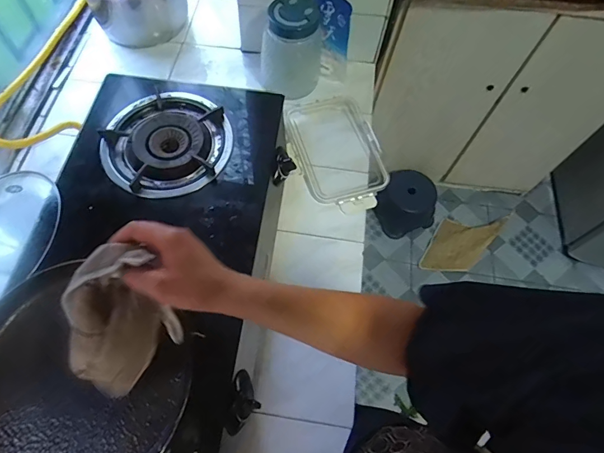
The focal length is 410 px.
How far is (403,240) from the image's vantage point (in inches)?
59.21

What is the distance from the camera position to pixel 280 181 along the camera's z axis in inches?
28.29

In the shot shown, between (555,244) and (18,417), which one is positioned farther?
(555,244)

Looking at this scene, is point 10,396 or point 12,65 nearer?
point 10,396

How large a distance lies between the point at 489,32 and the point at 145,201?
0.916 metres

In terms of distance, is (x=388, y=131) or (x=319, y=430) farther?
(x=388, y=131)

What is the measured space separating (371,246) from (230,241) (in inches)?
36.21

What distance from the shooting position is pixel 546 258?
152.3 centimetres

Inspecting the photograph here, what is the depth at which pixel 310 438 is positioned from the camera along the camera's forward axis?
1.932 ft

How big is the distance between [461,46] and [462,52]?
20mm

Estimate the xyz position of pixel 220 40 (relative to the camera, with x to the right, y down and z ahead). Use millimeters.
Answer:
(-234, -529, 1145)

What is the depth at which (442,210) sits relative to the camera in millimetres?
1591

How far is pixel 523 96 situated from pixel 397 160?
1.411 feet

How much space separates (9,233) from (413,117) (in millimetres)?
1129

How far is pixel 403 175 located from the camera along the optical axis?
1.412 m

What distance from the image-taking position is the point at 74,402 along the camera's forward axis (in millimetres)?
495

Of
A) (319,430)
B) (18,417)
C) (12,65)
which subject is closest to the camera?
(18,417)

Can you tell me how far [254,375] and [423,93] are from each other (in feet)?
3.136

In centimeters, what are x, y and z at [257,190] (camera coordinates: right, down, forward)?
(-7.5, -5.9, 67.3)

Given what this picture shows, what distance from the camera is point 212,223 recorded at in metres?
0.638

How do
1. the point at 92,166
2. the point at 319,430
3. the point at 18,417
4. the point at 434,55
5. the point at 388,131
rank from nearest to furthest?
the point at 18,417 < the point at 319,430 < the point at 92,166 < the point at 434,55 < the point at 388,131

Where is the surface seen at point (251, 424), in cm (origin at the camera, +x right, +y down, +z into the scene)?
(-7.3, 28.3, 58.2)

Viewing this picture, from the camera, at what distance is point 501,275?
150.4 cm
